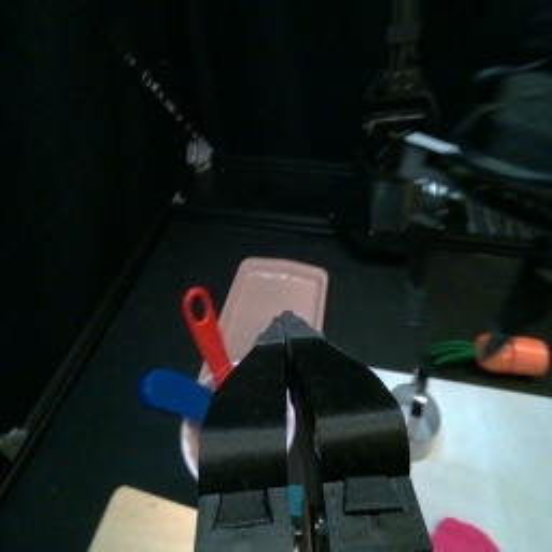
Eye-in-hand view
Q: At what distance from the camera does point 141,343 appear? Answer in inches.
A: 19.8 inches
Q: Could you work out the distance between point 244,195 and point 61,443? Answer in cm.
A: 48.4 centimetres
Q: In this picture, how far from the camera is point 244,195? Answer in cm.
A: 74.5 centimetres
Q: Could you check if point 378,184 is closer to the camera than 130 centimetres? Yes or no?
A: yes
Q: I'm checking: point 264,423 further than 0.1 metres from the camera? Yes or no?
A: no
